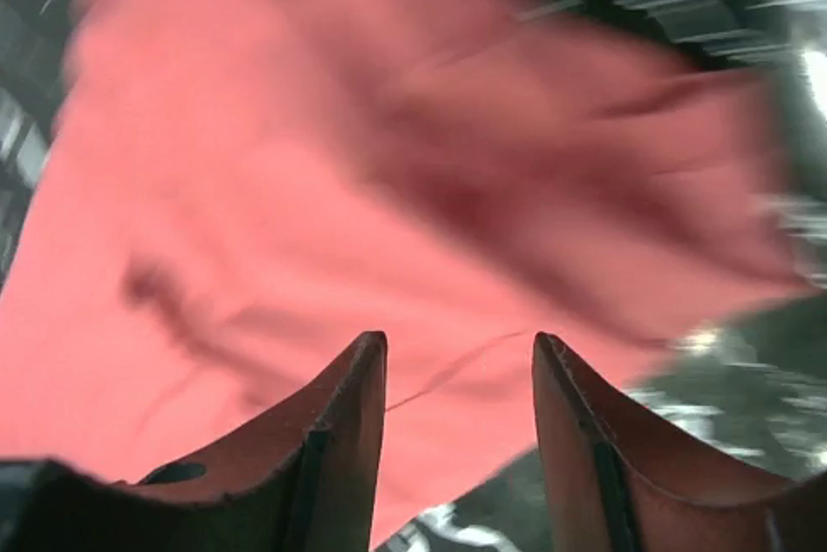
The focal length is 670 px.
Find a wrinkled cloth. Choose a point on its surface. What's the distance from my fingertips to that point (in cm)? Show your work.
Where the fingertips would meet: pixel (457, 350), depth ≈ 14.9 cm
Wrinkled cloth: pixel (320, 141), depth ≈ 23.7 cm
Forward = object depth - fingertip depth = 23.7 - 14.9 = 8.8 cm
Right of the fingertips ≈ -5.0 cm
Down from the fingertips ≈ -6.3 cm
Straight-line distance = √(forward² + right² + down²) = √(8.8² + (-5.0)² + (-6.3)²) = 11.9 cm
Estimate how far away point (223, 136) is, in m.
0.250
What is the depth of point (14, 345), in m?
0.372
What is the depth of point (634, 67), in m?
0.197
